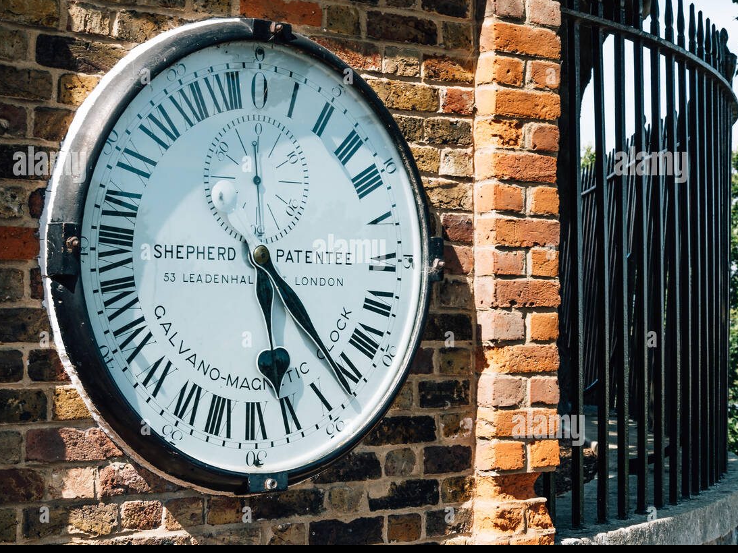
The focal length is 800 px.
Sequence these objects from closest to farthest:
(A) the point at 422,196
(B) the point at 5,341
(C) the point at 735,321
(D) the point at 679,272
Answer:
(B) the point at 5,341 < (A) the point at 422,196 < (D) the point at 679,272 < (C) the point at 735,321

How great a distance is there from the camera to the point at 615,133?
131 inches

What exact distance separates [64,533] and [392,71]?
168 centimetres

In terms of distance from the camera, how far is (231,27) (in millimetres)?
2240

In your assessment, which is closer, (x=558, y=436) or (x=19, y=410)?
(x=19, y=410)

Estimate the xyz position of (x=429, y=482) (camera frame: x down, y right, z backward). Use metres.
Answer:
(0.66, 0.19, -2.56)

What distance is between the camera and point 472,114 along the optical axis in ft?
8.90

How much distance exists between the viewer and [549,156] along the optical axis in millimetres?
2707

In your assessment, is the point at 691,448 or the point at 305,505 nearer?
the point at 305,505

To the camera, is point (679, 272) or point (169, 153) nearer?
point (169, 153)

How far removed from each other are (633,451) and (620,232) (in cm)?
256

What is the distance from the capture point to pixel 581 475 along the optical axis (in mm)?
3059

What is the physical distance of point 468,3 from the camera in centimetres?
273

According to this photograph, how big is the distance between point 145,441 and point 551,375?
4.38 feet

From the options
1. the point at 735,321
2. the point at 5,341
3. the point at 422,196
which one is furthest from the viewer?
the point at 735,321

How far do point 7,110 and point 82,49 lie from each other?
266 mm

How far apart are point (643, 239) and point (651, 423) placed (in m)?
2.85

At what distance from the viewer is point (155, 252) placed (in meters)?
2.15

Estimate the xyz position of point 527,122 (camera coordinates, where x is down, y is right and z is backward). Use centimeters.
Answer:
(-51, 53, -269)

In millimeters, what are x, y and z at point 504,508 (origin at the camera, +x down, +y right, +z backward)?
(746, 434, -2577)

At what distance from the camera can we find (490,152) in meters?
2.63

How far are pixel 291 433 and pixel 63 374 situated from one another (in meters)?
0.65

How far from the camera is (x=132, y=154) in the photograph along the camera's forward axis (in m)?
2.13
